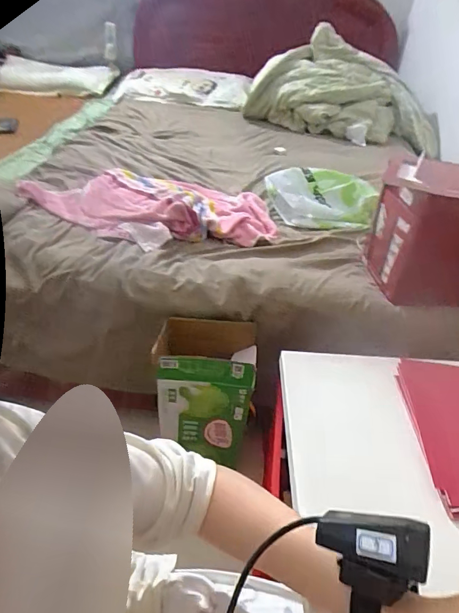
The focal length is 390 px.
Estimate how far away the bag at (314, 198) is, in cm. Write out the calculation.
Endpoints: (267, 193), (378, 197)
True size: about 31.8 cm
Apparent size = sqrt((378 - 267)^2 + (197 - 193)^2) = 111 px
Distance = focal length * true size / apparent size = 390 * 31.8 / 111 = 111.7 cm
